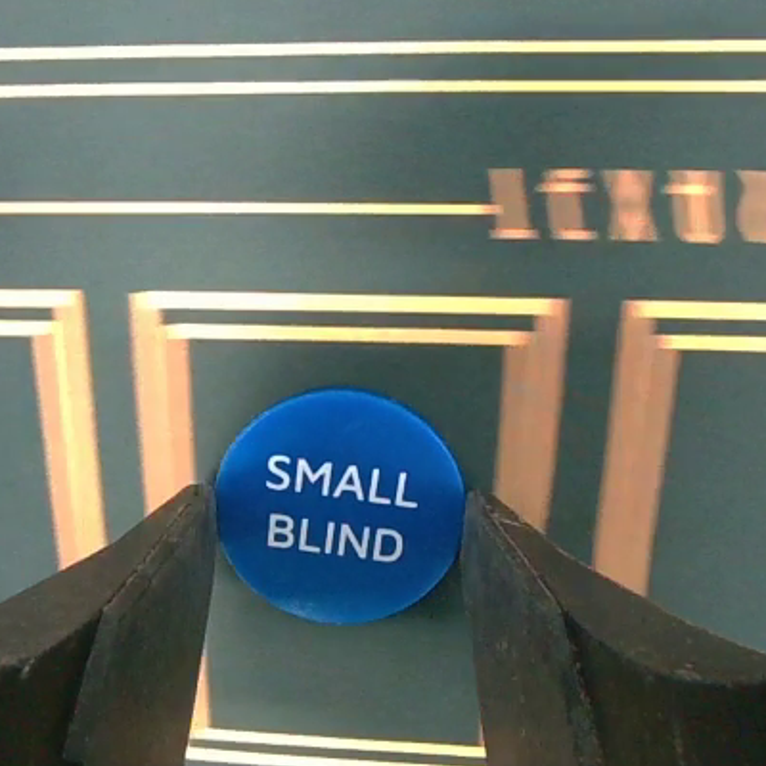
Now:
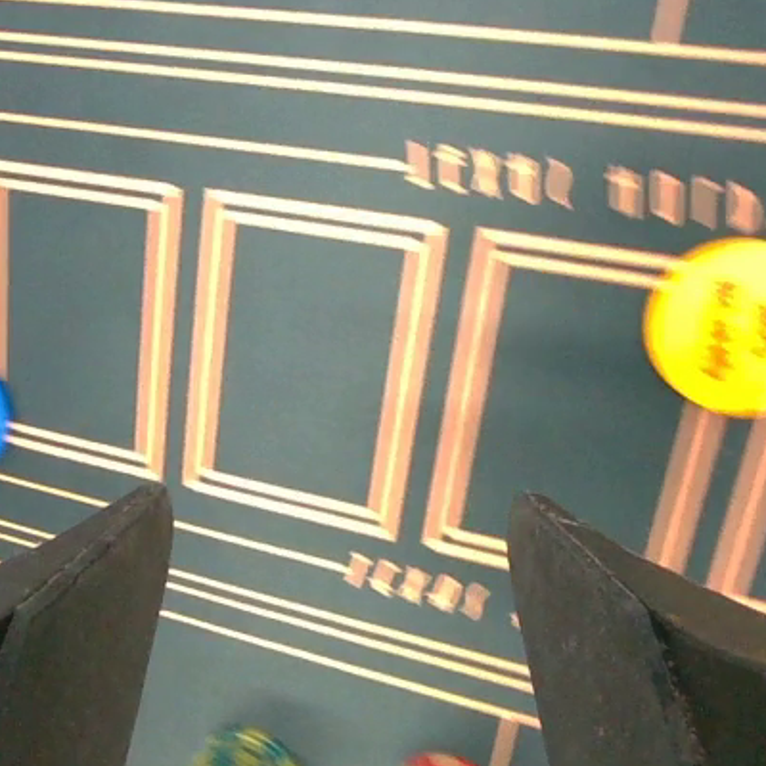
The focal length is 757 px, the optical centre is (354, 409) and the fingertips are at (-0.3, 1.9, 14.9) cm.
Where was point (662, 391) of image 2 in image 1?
out of view
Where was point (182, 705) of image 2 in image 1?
out of view
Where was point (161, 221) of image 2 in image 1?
[55, 352]
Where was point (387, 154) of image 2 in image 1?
[454, 195]
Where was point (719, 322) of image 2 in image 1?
out of view
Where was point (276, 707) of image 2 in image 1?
out of view
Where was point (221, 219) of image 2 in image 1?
[164, 337]
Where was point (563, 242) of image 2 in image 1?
out of view
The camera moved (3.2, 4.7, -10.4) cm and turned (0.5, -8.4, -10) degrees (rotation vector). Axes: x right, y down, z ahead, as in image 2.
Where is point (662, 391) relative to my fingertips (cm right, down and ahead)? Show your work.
Match in image 1: out of view, so can't triangulate
Depth by eye ≈ 22.7 cm
Right of the camera = (x − centre x) × depth / focal length = (662 − 354) × 22.7 / 757 = 9.2 cm
Down from the camera = (y − centre y) × depth / focal length = (391 − 409) × 22.7 / 757 = -0.5 cm
From the fingertips = (right, down, depth) − fingertips = (9.2, -0.5, 22.7) − (-0.3, 1.9, 14.9) = (9.5, -2.4, 7.8) cm
If I closed now, would that point be between the fingertips? no
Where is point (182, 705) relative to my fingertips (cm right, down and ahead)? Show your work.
Match in image 1: out of view, so can't triangulate
Depth by eye ≈ 30.7 cm
Right of the camera = (x − centre x) × depth / focal length = (182 − 354) × 30.7 / 757 = -7.0 cm
Down from the camera = (y − centre y) × depth / focal length = (705 − 409) × 30.7 / 757 = 12.0 cm
From the fingertips = (right, down, depth) − fingertips = (-7.0, 12.0, 30.7) − (-0.3, 1.9, 14.9) = (-6.7, 10.1, 15.8) cm
If I closed now, would that point be between the fingertips? no
